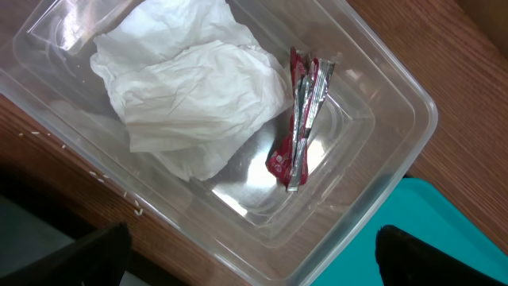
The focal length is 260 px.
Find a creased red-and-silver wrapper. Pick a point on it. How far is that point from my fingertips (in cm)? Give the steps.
Where the fingertips would meet: at (253, 235), depth ~ 9.5 cm
Creased red-and-silver wrapper: at (311, 68), depth ~ 19.8 cm
Forward = object depth - fingertip depth = 19.8 - 9.5 = 10.3 cm
Right of the fingertips ~ 4.4 cm
Down from the fingertips ~ -9.2 cm
Straight-line distance = sqrt(forward**2 + right**2 + down**2) = sqrt(10.3**2 + 4.4**2 + (-9.2)**2) = 14.5 cm
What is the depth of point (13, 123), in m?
0.237
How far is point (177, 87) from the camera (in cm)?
22.3
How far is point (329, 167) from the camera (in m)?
0.288
